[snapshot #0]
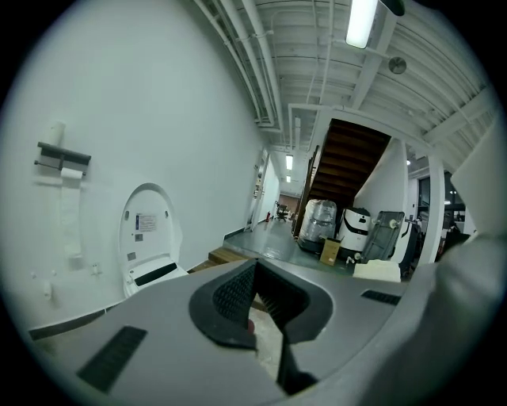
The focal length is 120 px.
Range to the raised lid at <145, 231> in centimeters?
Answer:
54.4 centimetres
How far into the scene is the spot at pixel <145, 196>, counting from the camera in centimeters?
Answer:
54.7 centimetres
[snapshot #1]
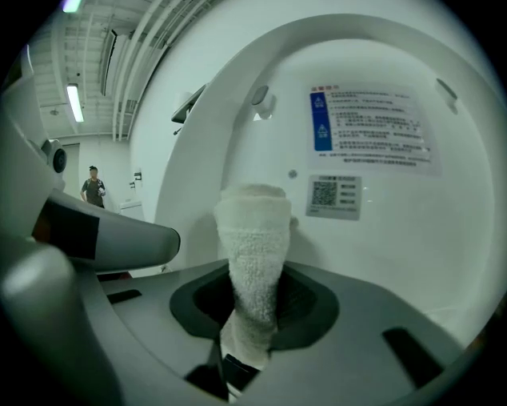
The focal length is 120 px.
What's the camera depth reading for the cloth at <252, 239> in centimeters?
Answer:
6.7 centimetres
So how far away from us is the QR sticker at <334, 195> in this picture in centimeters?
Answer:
9.7 centimetres
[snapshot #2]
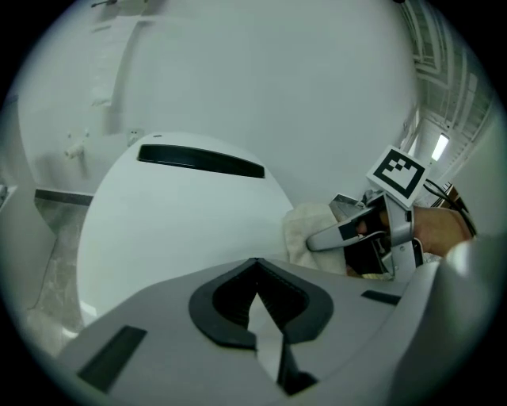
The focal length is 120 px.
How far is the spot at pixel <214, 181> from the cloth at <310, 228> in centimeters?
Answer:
19.5 centimetres
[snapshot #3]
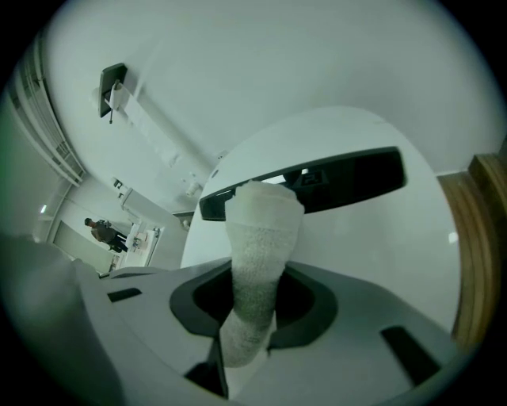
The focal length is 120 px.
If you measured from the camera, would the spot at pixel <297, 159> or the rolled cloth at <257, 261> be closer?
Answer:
the rolled cloth at <257, 261>
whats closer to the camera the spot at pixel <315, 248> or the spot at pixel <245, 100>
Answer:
the spot at pixel <315, 248>
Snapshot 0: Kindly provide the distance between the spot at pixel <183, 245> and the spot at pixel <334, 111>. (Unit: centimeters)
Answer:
270.8 centimetres
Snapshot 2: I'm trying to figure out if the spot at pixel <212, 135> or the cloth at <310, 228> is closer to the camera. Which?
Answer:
the cloth at <310, 228>
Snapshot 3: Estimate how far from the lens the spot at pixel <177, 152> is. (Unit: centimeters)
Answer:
42.7 centimetres
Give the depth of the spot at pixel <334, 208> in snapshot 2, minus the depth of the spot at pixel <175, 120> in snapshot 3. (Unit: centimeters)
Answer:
80.4 centimetres
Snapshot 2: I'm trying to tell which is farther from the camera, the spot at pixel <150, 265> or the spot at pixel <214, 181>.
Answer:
the spot at pixel <214, 181>
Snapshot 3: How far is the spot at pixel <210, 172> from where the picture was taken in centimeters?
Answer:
60.7 centimetres
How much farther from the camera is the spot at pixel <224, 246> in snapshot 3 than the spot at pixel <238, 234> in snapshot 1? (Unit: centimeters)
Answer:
9.4 centimetres
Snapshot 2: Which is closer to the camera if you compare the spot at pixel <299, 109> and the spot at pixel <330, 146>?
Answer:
the spot at pixel <299, 109>
